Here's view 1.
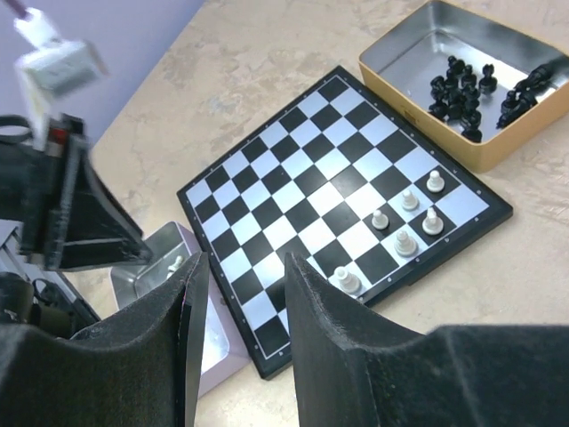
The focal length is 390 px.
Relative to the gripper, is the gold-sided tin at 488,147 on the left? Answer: nope
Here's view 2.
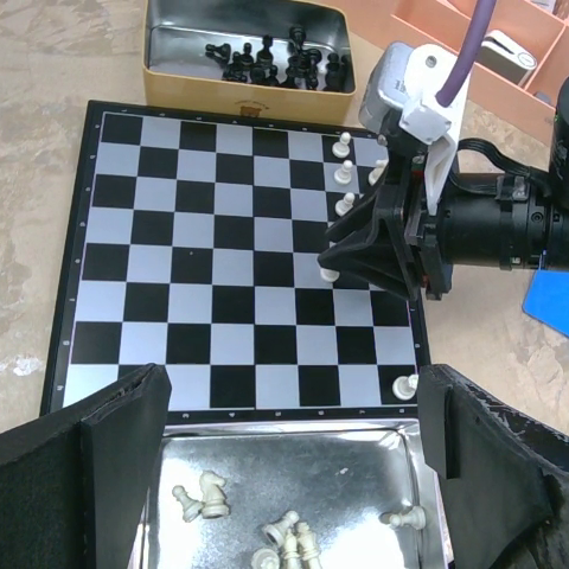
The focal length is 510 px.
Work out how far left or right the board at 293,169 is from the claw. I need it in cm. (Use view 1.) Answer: 5.4 cm to the right
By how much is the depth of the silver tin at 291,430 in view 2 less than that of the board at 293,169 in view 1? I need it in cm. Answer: 10.1 cm
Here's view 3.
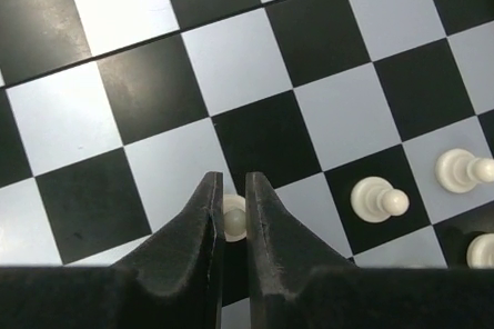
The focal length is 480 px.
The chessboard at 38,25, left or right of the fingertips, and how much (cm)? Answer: 6.8 cm to the left
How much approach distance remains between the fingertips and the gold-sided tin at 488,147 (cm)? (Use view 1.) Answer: 18.6 cm
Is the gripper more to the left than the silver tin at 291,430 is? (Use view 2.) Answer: nope
